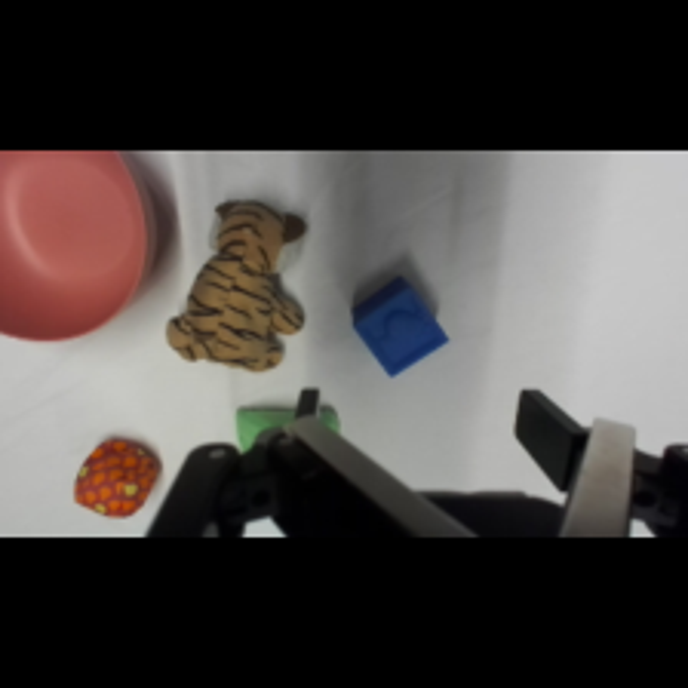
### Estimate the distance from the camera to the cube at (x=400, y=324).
That's 28.9 cm.

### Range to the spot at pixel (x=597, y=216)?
Estimated at 31.8 cm.

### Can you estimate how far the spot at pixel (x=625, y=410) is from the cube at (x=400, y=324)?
About 26.8 cm.

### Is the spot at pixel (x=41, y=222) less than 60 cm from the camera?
Yes

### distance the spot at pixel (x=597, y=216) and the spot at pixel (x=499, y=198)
Straight line: 8.8 cm.

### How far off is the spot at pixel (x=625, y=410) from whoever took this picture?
37.6 cm from the camera.

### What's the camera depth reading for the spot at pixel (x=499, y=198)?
31.1 cm from the camera.

